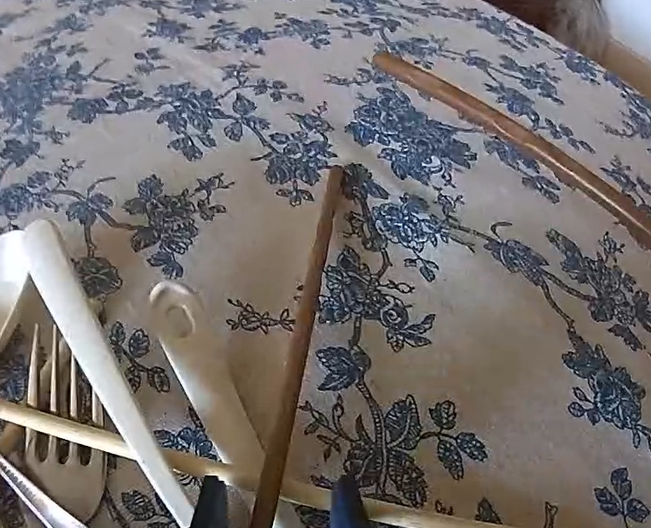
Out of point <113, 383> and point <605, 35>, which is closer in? Point <113, 383>
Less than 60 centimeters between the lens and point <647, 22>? No
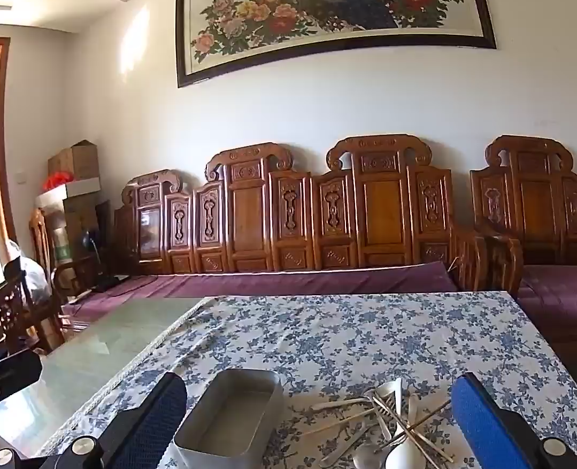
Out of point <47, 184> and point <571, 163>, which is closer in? Point <571, 163>
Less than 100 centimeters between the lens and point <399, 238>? No
